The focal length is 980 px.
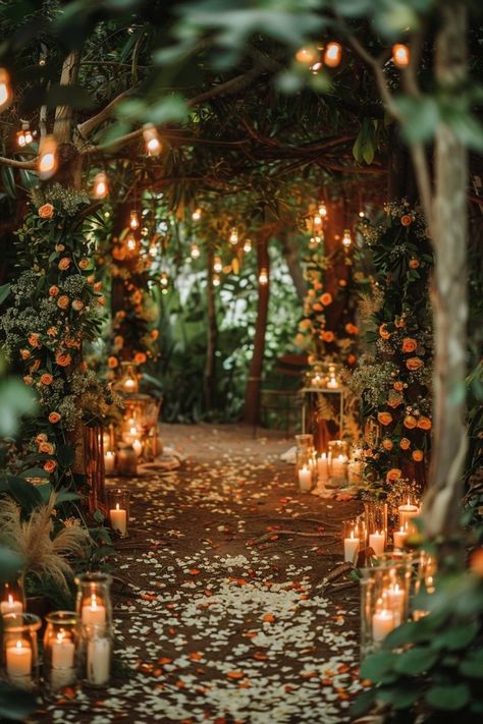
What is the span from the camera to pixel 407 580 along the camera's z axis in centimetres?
371

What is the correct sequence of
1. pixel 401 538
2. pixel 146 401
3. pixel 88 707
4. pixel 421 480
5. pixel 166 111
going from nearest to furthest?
pixel 166 111 < pixel 88 707 < pixel 401 538 < pixel 421 480 < pixel 146 401

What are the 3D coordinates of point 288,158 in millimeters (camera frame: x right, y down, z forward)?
(347, -1494, 7168)

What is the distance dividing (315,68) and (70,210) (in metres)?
1.55

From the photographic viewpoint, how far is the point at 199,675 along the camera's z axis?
151 inches

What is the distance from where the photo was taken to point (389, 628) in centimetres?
367

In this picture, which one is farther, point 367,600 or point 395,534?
point 395,534

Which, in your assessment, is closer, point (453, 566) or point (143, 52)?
point (453, 566)

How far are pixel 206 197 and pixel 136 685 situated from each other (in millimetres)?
5810

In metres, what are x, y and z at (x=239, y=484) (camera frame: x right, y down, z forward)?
(-0.01, 0.97, 7.75)

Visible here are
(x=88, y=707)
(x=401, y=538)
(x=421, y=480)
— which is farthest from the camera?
(x=421, y=480)

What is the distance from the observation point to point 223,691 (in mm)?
3668

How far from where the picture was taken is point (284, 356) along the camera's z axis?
10.7 meters

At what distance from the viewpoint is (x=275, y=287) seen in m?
12.3

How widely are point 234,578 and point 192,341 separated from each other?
6809mm

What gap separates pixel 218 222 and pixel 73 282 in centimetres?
393

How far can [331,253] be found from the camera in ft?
28.0

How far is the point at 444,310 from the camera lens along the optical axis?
8.84ft

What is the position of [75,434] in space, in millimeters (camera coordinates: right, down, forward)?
(-935, 409, 5523)

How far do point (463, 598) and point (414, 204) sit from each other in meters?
3.71

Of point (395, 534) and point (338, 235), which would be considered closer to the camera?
point (395, 534)

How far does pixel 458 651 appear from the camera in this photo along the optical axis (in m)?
2.97

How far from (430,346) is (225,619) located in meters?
2.21
